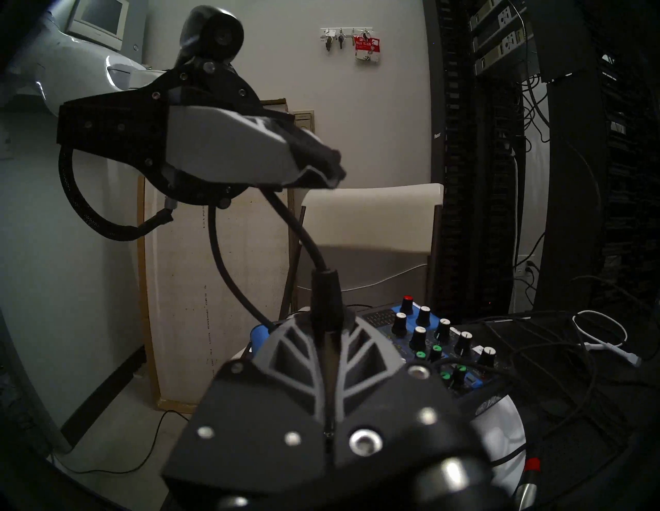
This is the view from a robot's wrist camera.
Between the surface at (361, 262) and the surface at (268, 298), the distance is 44.4 cm.
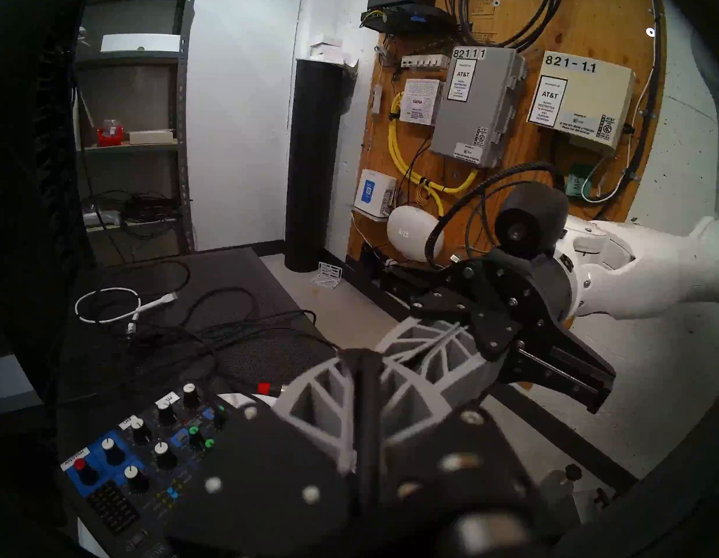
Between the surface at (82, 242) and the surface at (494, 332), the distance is 78.3 cm.
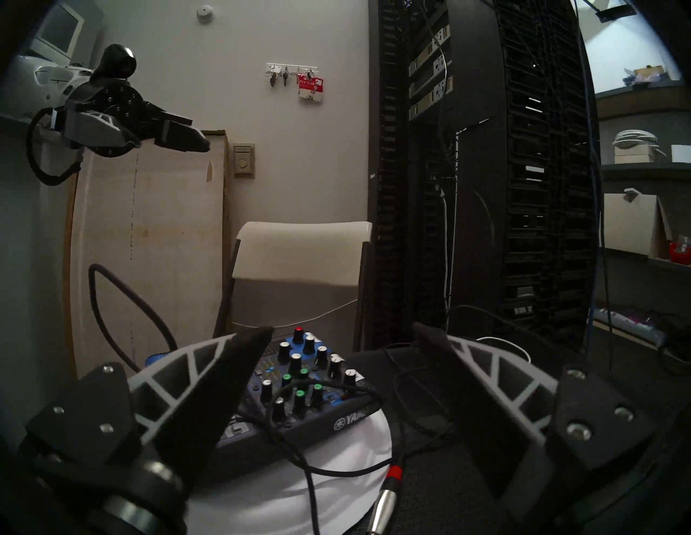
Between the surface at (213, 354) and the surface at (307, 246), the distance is 79.1 cm.
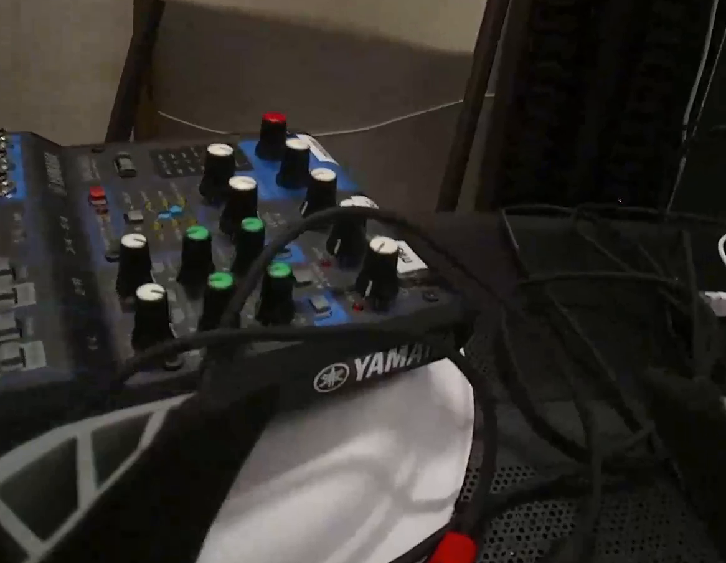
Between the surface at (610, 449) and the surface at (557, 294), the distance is 10.0 cm.
